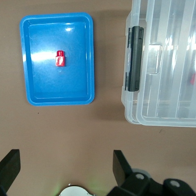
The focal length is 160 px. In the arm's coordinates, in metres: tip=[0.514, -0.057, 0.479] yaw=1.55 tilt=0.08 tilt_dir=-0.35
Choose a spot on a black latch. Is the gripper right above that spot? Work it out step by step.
Black latch: at (135, 59)
Going straight down, the gripper lands at: (77, 95)
Offset right in the picture ≈ 0.169 m
Offset up in the picture ≈ 0.124 m
Picture right, in the arm's axes = (cos(yaw), sin(yaw)) = (cos(1.55), sin(1.55)) = (0.021, 1.000)
Picture up, in the arm's axes = (-sin(yaw), cos(yaw)) = (-1.000, 0.021)
Move = offset right * picture right + offset up * picture up = 0.169 * (0.021, 1.000) + 0.124 * (-1.000, 0.021) = (-0.120, 0.172) m
New position = tip + move = (0.514, -0.057) + (-0.120, 0.172) = (0.394, 0.115) m
Distance to move = sqrt((-0.120)^2 + 0.172^2) = 0.210 m
Lined up (within 0.02 m)? 0.210 >= 0.02, so no
